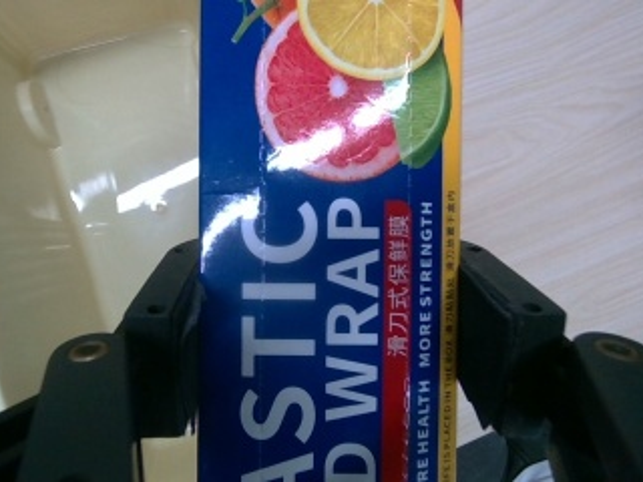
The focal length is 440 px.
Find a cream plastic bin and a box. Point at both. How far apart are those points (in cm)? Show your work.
Cream plastic bin: at (27, 95), depth ≈ 31.9 cm
Box: at (330, 75), depth ≈ 8.6 cm
Offset across the image ≈ 21.0 cm
Depth offset = 31.9 - 8.6 = 23.3 cm
Straight-line distance = √(offset across the image² + depth offset²) = √(21.0² + 23.3²) = 31.4 cm
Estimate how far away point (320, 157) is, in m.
0.086
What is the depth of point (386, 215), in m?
0.086
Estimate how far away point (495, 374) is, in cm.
7.5
